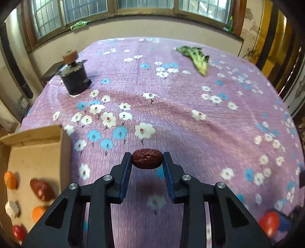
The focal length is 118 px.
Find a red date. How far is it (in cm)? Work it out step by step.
Pixel: (146, 159)
Endpoints: (147, 148), (147, 169)
Size in the image = 169 - 148 = 21 px
Actual size ≈ 2.1 cm
Distance from the camera = focal length × actual size / size in the image = 118 × 2.1 / 21 = 11.8 cm
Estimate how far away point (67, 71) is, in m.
0.180
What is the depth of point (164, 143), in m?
0.153
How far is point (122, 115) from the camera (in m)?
0.171
